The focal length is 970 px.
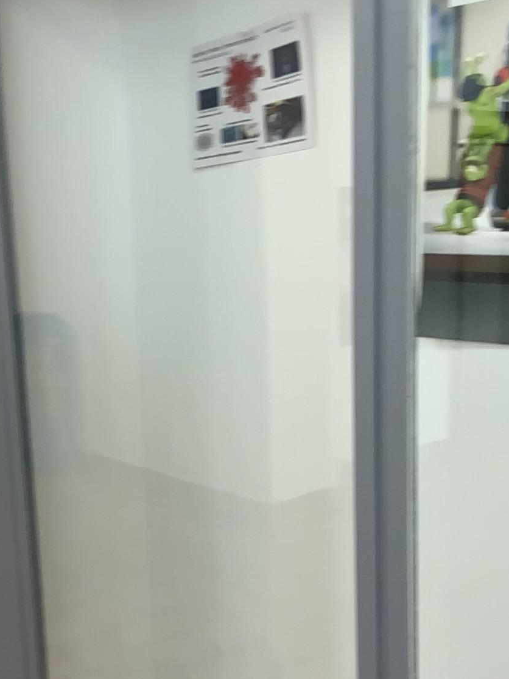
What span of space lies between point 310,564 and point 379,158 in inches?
35.1

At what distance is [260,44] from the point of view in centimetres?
163

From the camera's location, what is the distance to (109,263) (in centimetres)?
199

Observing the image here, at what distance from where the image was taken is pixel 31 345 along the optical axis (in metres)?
1.87

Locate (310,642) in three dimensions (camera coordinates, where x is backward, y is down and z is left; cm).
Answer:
(-170, 54, -10)

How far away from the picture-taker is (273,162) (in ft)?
5.40

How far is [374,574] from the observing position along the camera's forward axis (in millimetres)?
1060

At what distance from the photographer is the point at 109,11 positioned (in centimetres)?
191

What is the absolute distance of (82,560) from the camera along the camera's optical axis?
6.52 feet

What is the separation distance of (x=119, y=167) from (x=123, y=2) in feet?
1.00

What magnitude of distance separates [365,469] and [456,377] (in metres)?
0.44

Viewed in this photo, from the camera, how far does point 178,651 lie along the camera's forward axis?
6.56 ft

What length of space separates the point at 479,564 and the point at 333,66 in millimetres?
774

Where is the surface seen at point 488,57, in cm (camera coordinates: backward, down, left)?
(-134, -37, -31)

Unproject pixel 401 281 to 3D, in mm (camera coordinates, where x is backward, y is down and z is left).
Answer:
(-1013, -58, -150)

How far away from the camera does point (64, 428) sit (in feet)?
6.37
